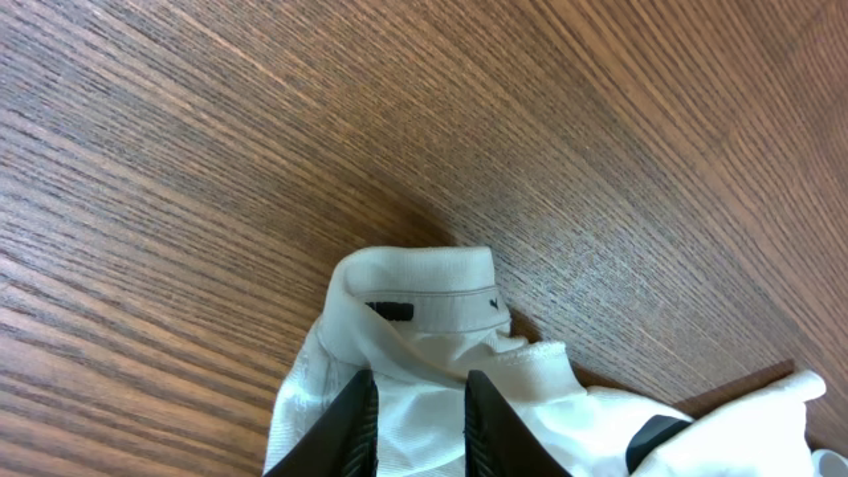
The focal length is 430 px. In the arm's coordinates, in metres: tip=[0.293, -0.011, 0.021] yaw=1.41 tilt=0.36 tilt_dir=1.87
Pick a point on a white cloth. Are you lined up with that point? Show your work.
White cloth: at (422, 351)
Spot straight below the gripper: (400, 351)
Gap right in the picture: about 0.008 m
Gap up in the picture: about -0.006 m
Picture right, in the arm's axes = (cos(yaw), sin(yaw)) = (cos(1.41), sin(1.41)) = (0.160, 0.987)
Picture up, in the arm's axes = (-sin(yaw), cos(yaw)) = (-0.987, 0.160)
Move = gap right * picture right + gap up * picture up = 0.008 * (0.160, 0.987) + (-0.006) * (-0.987, 0.160) = (0.007, 0.007) m
Goal = tip + move = (0.293, -0.011) + (0.007, 0.007) = (0.300, -0.004) m
Length of the move = sqrt(0.007^2 + 0.007^2) = 0.010 m
Lined up (within 0.02 m)? 0.010 < 0.02, so yes
